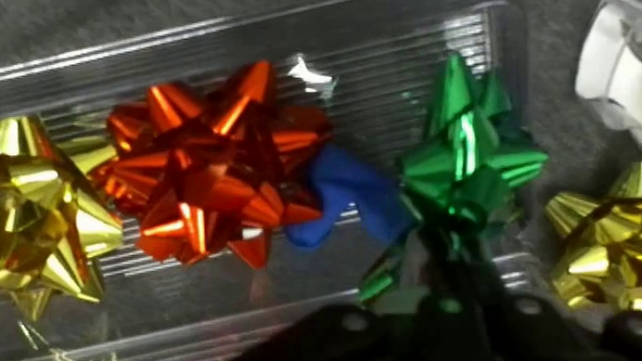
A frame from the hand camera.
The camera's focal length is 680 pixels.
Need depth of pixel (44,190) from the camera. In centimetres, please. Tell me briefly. About 19.6 centimeters from the camera.
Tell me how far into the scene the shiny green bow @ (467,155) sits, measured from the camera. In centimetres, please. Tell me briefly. Looks like 15.6 centimeters.
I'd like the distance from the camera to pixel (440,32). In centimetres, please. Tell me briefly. Depth: 20.9 centimeters.
